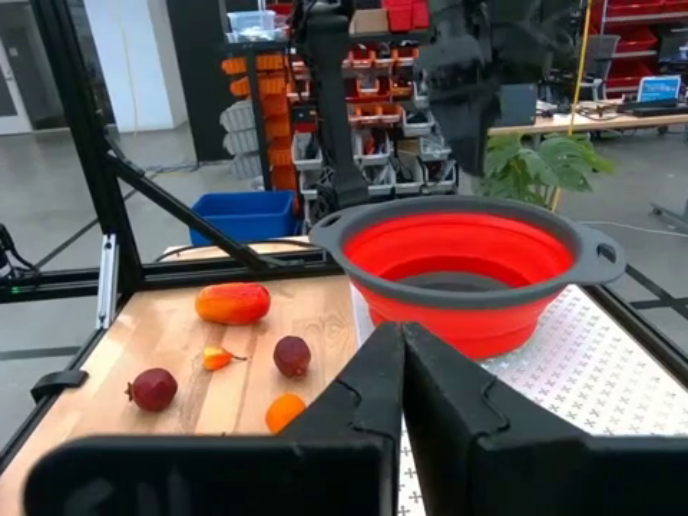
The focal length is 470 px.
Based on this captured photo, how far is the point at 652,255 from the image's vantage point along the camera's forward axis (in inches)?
105.19

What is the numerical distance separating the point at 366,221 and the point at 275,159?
2.56 meters

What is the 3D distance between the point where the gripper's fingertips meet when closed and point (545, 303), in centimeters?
24.1

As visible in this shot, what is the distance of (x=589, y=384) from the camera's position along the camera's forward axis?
32.1cm

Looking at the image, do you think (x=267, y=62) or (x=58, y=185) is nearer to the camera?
(x=267, y=62)

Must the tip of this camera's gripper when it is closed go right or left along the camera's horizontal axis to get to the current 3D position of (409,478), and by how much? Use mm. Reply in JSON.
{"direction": "right", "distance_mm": 25}

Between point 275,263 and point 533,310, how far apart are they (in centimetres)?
54.4

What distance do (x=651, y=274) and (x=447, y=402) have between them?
115.31 inches

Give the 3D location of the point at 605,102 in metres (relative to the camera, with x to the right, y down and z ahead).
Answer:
(1.510, -0.898, 2.630)

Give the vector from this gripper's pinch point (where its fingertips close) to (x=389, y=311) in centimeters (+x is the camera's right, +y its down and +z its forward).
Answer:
(2.0, 1.9, 22.2)

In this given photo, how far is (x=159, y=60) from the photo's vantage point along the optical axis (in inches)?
205.51

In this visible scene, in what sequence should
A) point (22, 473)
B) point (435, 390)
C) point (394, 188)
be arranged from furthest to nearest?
point (394, 188), point (22, 473), point (435, 390)

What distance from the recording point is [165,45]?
5.19 m

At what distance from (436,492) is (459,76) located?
38.3 cm

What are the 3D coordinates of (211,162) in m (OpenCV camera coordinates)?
(-1.367, -0.983, 4.802)

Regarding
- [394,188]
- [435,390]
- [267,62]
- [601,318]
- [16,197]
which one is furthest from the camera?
[16,197]

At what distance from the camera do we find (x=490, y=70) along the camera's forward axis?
403 mm

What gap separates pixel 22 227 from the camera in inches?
141.05

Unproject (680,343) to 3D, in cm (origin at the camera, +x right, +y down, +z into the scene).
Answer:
(144.6, 36.7, 194.4)

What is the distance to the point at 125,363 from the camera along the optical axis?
61.8cm

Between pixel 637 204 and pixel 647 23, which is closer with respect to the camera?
pixel 637 204

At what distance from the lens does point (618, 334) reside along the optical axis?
1.216ft

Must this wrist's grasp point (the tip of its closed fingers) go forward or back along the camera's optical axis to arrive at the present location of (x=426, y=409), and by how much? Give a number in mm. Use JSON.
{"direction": "back", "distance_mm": 33}

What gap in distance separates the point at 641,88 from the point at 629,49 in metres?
2.78

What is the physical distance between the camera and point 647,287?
237.3 centimetres

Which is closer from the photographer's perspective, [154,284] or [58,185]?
[154,284]

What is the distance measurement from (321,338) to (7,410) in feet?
5.96
